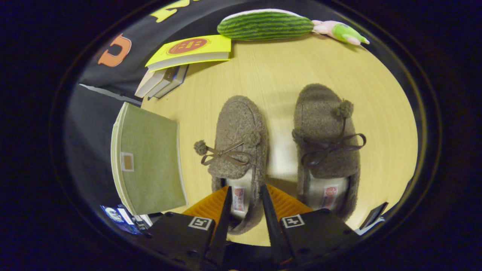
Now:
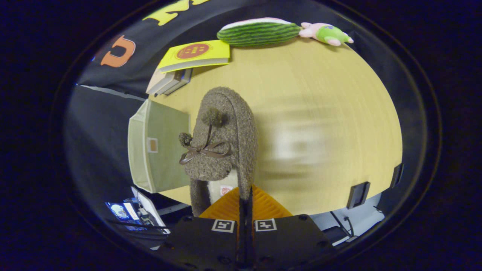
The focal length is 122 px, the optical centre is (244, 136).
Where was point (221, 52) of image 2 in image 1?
[221, 46]
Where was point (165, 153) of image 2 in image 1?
[144, 172]
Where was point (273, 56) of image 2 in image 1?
[284, 51]
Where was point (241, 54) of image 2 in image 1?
[245, 50]
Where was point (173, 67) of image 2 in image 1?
[164, 64]
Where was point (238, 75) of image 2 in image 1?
[241, 73]
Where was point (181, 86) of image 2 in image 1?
[174, 88]
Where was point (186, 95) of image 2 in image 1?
[178, 98]
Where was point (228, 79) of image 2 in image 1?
[229, 78]
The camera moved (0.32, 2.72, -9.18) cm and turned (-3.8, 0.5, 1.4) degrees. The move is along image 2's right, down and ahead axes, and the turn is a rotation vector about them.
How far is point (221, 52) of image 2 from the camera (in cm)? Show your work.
Match in image 1: (221, 46)
Lens distortion: too large to triangulate
Depth ≈ 32.3 cm
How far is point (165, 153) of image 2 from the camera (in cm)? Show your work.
Match in image 1: (144, 172)
Lens distortion: too large to triangulate
Depth ≈ 26.9 cm
